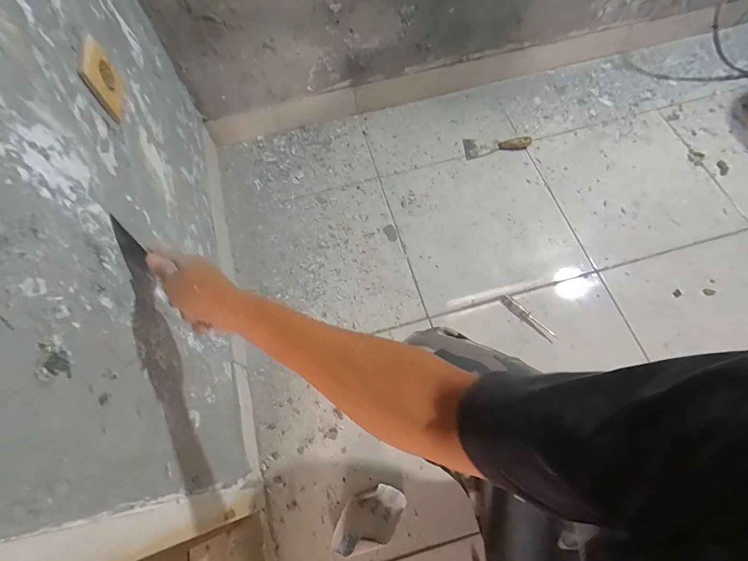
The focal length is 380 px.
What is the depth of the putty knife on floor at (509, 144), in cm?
103.3
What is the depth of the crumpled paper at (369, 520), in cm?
69.5
